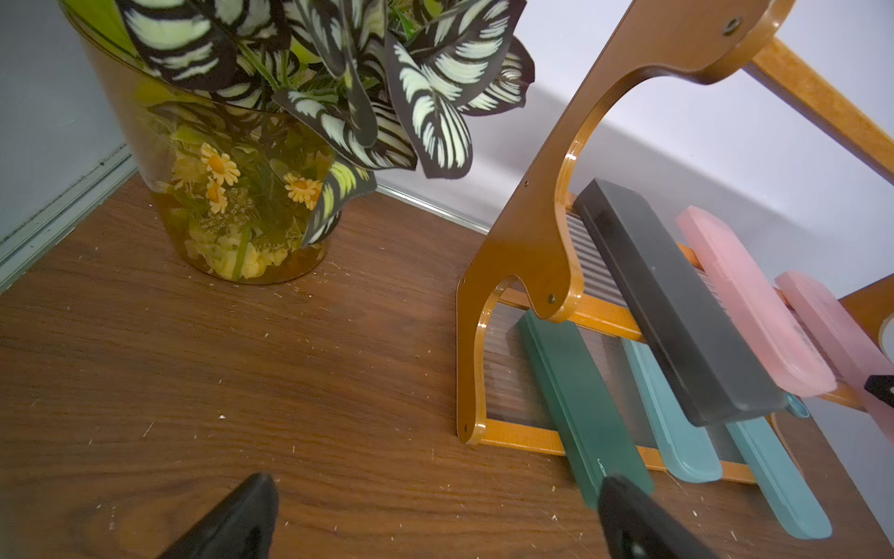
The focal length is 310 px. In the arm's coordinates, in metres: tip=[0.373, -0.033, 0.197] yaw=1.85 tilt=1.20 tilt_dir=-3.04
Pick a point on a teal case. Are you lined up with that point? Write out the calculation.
Teal case: pixel (600, 449)
Going straight down, the gripper lands at: (343, 539)
Offset right in the image ≈ 0.216 m
Offset up in the image ≈ 0.066 m
Image right, in the arm's axes = (cos(yaw), sin(yaw)) = (cos(1.85), sin(1.85)) = (-0.276, 0.961)
Image up, in the arm's axes = (-sin(yaw), cos(yaw)) = (-0.961, -0.276)
Move = offset right × image right + offset up × image up = 0.216 × (-0.276, 0.961) + 0.066 × (-0.961, -0.276) = (-0.123, 0.189) m
New position = tip + move = (0.373, -0.033) + (-0.123, 0.189) = (0.250, 0.156) m
Length of the move = √((-0.123)² + 0.189²) = 0.225 m
Lined up (within 0.02 m)? 0.225 ≥ 0.02, so no
